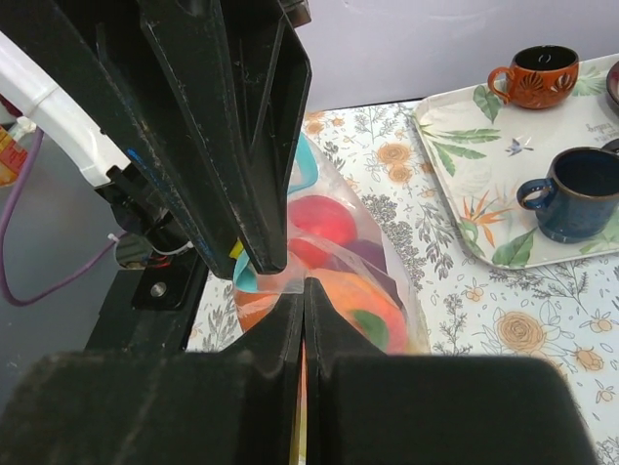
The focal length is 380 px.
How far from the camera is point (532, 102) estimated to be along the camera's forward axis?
500 millimetres

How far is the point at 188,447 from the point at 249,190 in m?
0.085

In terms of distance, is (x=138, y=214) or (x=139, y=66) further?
(x=138, y=214)

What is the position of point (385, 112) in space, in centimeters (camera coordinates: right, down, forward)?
(11.6, -18.3, 59.0)

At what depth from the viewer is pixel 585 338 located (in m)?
0.336

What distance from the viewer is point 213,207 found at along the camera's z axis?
0.123 meters

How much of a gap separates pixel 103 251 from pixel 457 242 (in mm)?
464

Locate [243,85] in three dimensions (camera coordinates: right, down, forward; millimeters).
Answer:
(-20, -45, 118)

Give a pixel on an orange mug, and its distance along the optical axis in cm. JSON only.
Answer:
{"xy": [533, 75], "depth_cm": 47.5}

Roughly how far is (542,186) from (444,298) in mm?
139

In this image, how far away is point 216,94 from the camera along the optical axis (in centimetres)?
9.6

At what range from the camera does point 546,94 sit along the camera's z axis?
19.08 inches

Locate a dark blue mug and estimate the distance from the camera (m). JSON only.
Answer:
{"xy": [582, 199], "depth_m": 0.330}

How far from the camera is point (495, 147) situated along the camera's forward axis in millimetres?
491

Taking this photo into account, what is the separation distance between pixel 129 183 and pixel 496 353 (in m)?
0.385

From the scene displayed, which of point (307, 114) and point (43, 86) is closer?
point (43, 86)

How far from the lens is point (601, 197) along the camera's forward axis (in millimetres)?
324

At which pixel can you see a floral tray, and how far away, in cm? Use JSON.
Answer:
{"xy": [474, 175], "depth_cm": 47.1}

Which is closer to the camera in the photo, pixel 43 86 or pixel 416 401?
pixel 416 401

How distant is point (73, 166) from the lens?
2.226ft
